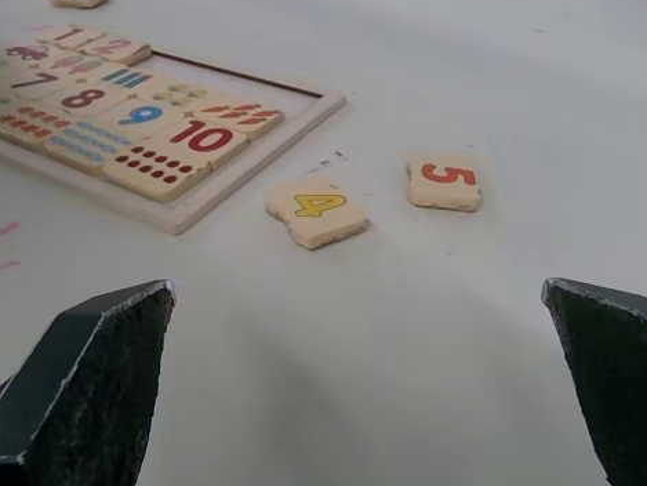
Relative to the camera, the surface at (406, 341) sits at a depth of 15.5 cm.
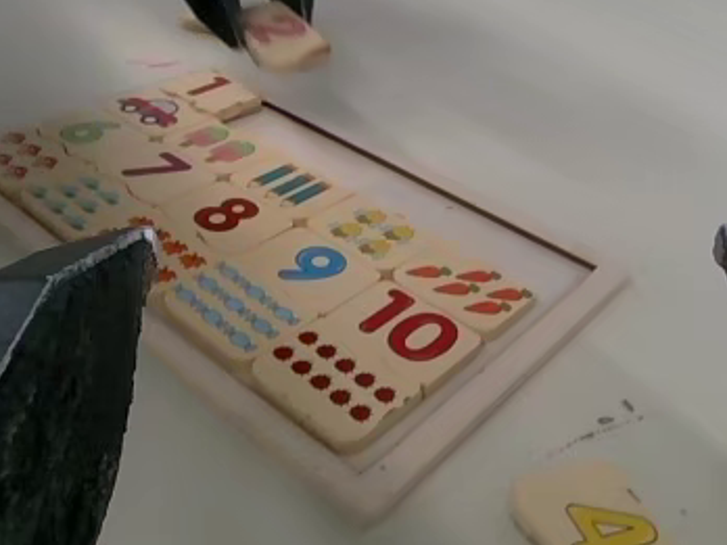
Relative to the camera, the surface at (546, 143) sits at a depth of 32.4 cm.
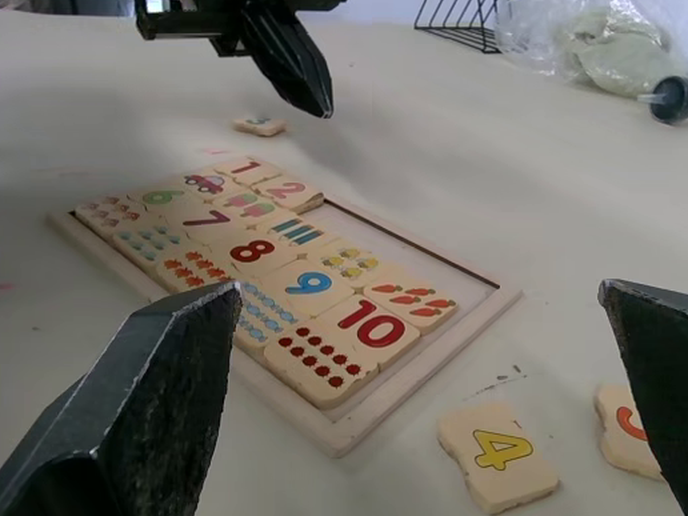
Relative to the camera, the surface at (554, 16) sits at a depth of 62.9 cm.
